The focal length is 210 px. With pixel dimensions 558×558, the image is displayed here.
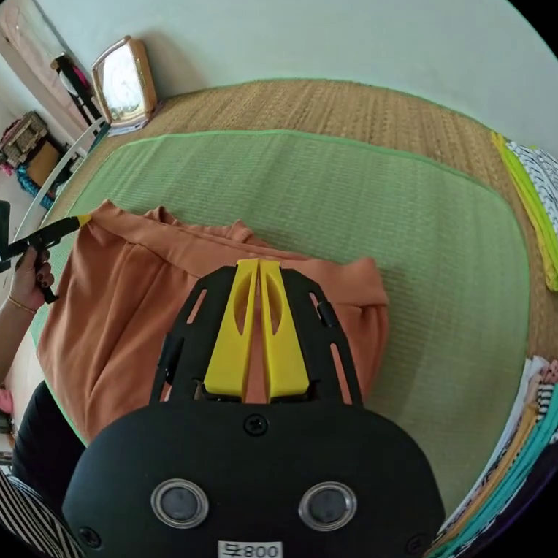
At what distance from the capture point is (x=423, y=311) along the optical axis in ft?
0.72

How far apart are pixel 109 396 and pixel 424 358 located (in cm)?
39.7

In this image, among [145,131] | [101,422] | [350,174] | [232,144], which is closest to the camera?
[101,422]

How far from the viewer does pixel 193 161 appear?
38.2 centimetres

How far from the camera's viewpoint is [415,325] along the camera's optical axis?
0.22 metres

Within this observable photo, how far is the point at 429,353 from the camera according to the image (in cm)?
20.5

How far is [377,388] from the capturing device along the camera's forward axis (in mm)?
205

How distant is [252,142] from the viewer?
36.5 cm

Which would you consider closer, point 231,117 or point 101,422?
point 101,422

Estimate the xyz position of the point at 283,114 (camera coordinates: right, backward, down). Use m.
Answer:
(0.018, -0.379, -0.375)

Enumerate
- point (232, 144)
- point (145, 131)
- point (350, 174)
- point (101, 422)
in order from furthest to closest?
point (145, 131) → point (232, 144) → point (350, 174) → point (101, 422)

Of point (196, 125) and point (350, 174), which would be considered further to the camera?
point (196, 125)

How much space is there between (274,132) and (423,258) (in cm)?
36.3

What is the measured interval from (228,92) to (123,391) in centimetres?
79.0

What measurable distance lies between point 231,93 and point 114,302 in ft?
2.15

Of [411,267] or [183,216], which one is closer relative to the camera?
[411,267]

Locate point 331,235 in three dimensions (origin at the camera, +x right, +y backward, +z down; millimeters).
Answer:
(73, -277, -59)

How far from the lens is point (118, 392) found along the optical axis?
7.43 inches

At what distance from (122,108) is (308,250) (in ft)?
3.40

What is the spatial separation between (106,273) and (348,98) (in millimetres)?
659

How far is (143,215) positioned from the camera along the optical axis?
1.070 ft

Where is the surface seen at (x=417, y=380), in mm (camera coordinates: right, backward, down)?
(166, -198, 120)

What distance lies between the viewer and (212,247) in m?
0.28
